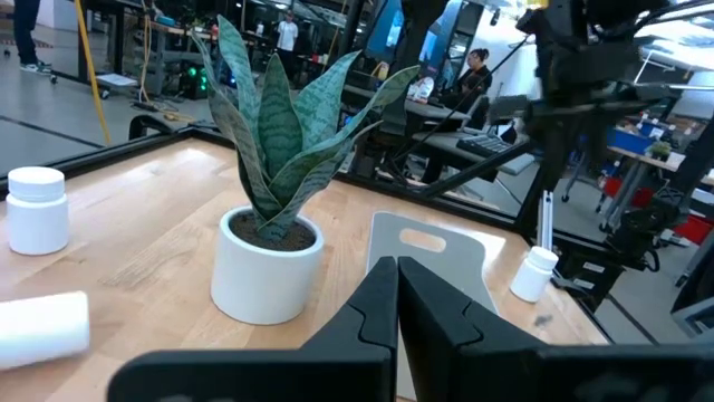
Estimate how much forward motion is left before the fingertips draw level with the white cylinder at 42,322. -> About 0.092 m.
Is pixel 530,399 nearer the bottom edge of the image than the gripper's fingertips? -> Yes.
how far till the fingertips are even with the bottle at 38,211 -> That'd be 0.190 m.
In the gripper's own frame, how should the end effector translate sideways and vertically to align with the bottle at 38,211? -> It's 0.288 m to the left and 0.055 m down.
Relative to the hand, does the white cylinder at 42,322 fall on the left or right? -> The white cylinder at 42,322? left.
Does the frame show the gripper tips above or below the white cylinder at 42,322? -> The gripper tips appear above the white cylinder at 42,322 in the frame.
